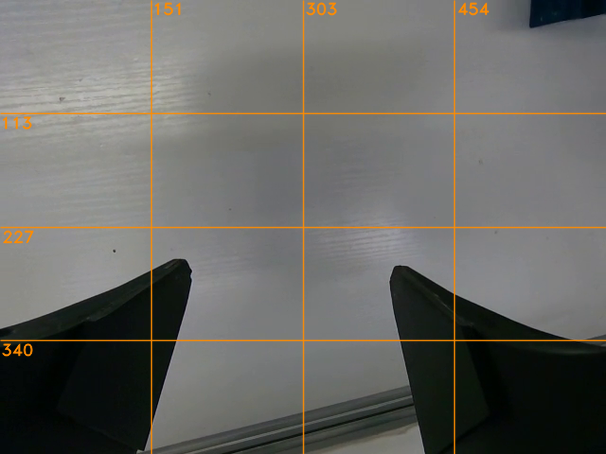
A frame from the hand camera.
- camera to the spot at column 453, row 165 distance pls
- The distance from the camera to the spot at column 453, row 165 is 0.269 m.
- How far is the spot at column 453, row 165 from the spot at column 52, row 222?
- The segment joining the spot at column 453, row 165 and the spot at column 52, row 222 has a length of 0.266 m.
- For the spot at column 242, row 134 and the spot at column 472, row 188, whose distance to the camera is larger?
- Of the spot at column 242, row 134 and the spot at column 472, row 188, the one with the larger depth is the spot at column 472, row 188.
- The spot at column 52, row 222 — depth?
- In this image, the depth of the spot at column 52, row 222 is roughly 0.219 m.
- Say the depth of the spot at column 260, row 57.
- The range from the camera to the spot at column 260, row 57 is 0.216 m.
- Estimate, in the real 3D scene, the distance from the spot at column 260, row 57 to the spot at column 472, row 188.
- The actual distance between the spot at column 260, row 57 and the spot at column 472, row 188 is close to 0.179 m.
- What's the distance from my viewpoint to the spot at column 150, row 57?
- The camera sees the spot at column 150, row 57 at a depth of 0.203 m.
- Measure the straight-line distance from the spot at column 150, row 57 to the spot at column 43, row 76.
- Straight-line distance, the spot at column 150, row 57 to the spot at column 43, row 76: 0.056 m.
